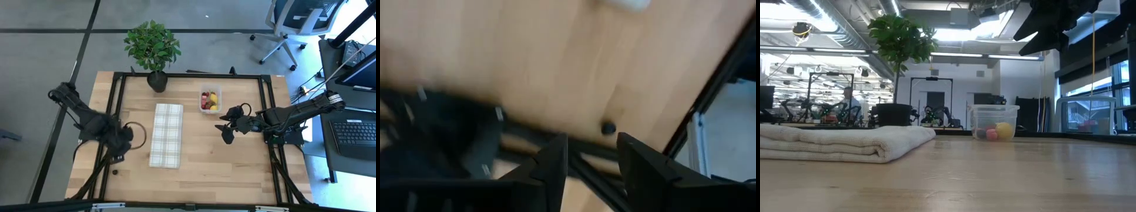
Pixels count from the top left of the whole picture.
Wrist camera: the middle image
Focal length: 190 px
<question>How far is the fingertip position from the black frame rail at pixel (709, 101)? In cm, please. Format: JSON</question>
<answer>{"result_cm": 31.9}</answer>
